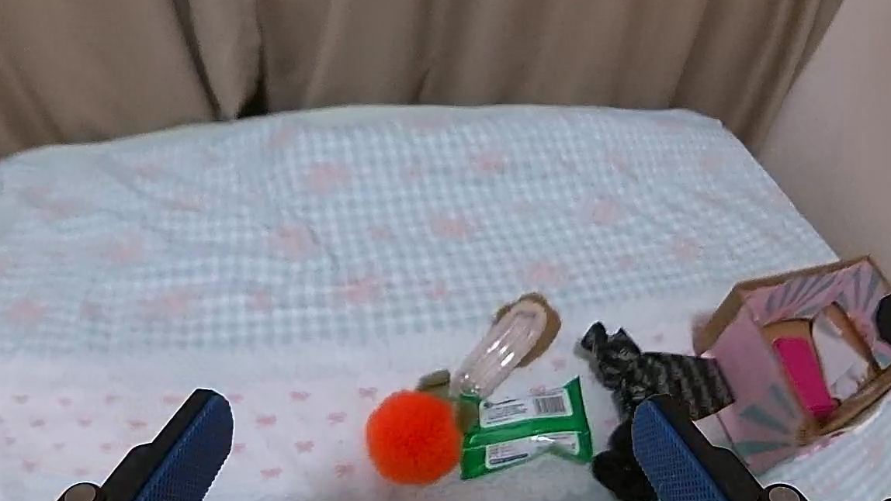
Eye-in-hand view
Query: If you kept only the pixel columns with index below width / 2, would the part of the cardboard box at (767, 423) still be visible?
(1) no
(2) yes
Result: (1) no
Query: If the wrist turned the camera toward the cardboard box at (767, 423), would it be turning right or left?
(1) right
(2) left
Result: (1) right
